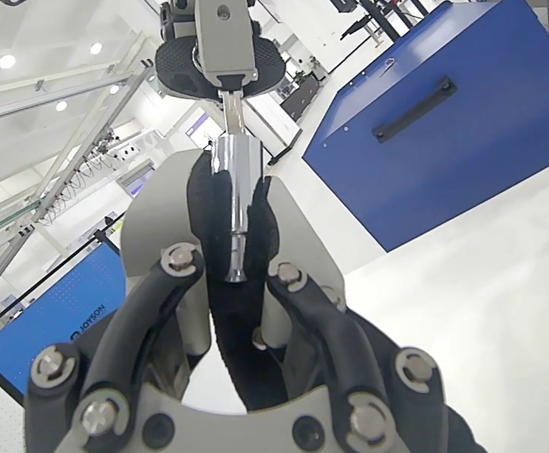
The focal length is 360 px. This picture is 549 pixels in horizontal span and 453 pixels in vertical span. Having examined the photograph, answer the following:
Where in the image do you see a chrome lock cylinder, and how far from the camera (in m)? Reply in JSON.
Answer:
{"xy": [236, 202], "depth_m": 0.118}

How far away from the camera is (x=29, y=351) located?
8.295 feet

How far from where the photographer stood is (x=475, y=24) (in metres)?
0.500

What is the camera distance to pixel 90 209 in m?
6.307

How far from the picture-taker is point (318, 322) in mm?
82

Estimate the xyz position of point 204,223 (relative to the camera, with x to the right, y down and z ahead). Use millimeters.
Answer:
(-23, -1, 115)

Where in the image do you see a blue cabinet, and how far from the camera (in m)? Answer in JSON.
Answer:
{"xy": [448, 120], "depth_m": 0.575}

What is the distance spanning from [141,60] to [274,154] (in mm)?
2962

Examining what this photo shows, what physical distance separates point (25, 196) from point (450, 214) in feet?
23.868

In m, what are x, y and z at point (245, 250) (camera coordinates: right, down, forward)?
(-0.009, 0.008, 0.117)

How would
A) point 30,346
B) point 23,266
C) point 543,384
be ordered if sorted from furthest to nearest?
point 23,266 → point 30,346 → point 543,384

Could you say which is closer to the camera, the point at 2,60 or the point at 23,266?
the point at 2,60

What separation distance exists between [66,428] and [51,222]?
714.5 centimetres

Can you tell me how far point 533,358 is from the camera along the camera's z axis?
341 mm

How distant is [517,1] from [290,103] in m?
7.313

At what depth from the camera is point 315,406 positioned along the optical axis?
6.9 cm

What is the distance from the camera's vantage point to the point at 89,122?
19.455ft

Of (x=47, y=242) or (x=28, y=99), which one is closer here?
(x=28, y=99)

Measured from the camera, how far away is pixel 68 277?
3000 mm
